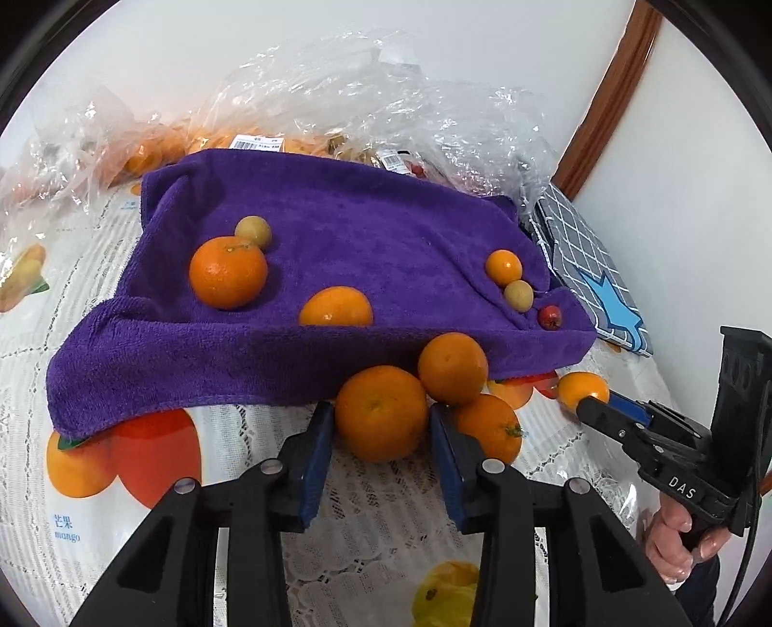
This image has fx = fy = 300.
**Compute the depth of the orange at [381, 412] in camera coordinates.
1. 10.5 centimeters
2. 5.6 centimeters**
1

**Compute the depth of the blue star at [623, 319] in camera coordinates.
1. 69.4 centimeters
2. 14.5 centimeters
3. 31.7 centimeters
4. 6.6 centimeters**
3

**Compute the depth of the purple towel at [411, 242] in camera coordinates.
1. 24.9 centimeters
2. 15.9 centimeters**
1

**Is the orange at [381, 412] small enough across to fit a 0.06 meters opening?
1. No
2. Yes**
2

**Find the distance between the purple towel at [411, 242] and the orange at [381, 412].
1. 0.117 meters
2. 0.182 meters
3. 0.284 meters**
2

